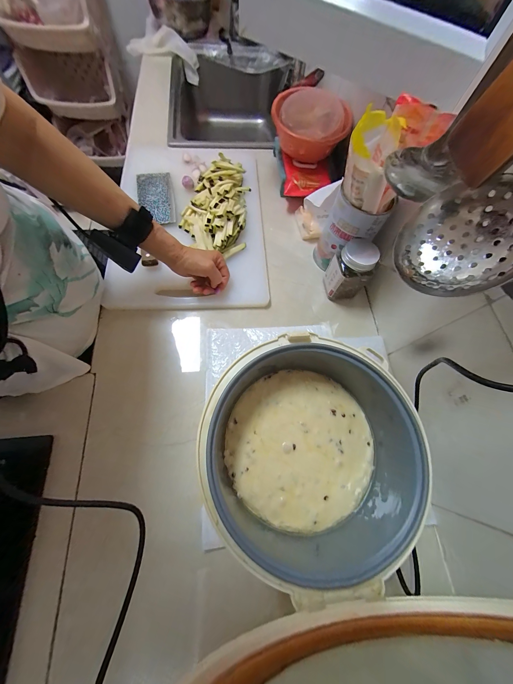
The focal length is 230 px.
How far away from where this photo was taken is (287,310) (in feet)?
1.608

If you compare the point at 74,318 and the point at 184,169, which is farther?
the point at 184,169

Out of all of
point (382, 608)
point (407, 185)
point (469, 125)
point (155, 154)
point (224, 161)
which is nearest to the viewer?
point (382, 608)

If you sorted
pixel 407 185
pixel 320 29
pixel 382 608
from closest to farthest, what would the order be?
1. pixel 382 608
2. pixel 407 185
3. pixel 320 29

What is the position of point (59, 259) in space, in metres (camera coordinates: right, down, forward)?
(-0.291, -0.122, 0.343)

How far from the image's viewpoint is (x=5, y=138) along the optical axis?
250mm

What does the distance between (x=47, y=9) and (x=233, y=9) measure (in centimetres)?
70.3

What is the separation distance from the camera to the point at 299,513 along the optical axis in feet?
0.865

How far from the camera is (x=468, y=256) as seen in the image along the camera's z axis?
8.87 inches

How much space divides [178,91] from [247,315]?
3.224ft

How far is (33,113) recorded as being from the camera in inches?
9.89

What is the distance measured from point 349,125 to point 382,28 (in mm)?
189

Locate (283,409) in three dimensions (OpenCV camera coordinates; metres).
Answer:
(0.035, 0.088, 0.302)

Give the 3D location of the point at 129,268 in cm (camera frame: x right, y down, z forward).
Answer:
(-20.8, -12.1, 38.1)

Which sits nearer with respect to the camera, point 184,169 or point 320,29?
point 320,29

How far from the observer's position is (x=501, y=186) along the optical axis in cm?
20.5

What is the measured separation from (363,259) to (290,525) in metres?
0.412

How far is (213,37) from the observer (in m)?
0.959

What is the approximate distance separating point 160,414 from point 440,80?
0.723m

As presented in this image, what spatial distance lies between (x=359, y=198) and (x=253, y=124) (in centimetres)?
101.6

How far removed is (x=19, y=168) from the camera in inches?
10.78

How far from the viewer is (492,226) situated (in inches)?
8.54
